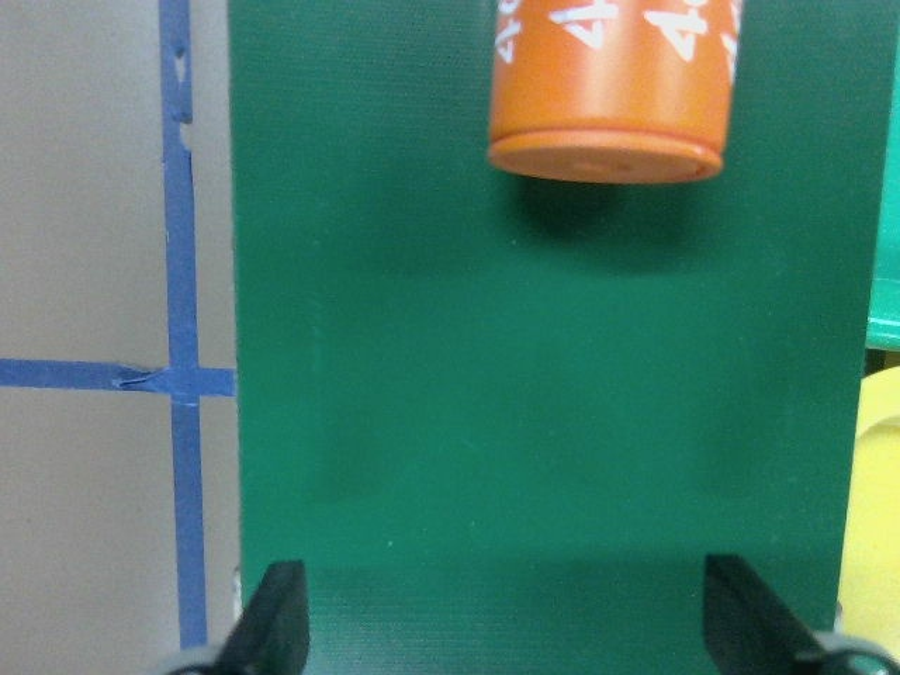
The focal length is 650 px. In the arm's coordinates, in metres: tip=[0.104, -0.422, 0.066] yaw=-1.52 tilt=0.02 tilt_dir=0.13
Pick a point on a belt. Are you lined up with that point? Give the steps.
Belt: at (492, 422)
Where the gripper would land: (500, 569)
Gap right in the picture ≈ -0.001 m
Gap up in the picture ≈ 0.038 m
Picture right, in the arm's axes = (cos(yaw), sin(yaw)) = (cos(-1.52), sin(-1.52)) = (0.051, -0.999)
Picture up, in the arm's axes = (-sin(yaw), cos(yaw)) = (0.999, 0.051)
Move = gap right × picture right + gap up × picture up = -0.001 × (0.051, -0.999) + 0.038 × (0.999, 0.051) = (0.038, 0.003) m
New position = tip + move = (0.104, -0.422) + (0.038, 0.003) = (0.142, -0.419) m
Length of the move = √(0.038² + 0.003²) = 0.038 m
Lined up (within 0.02 m)? 0.038 ≥ 0.02, so no
